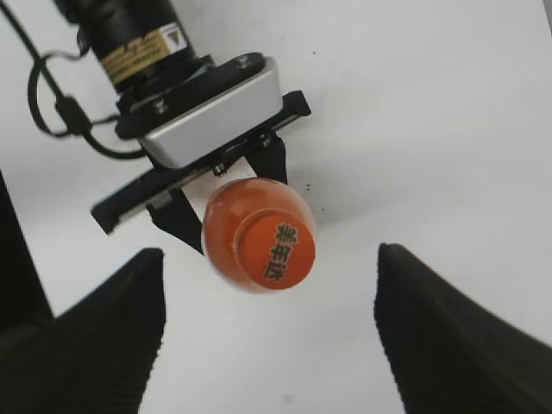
lateral move to align with the cap at [277, 247] (centimetres): 0.2 right
axial distance tip to the cap at [277, 247] (centimetres): 3.9
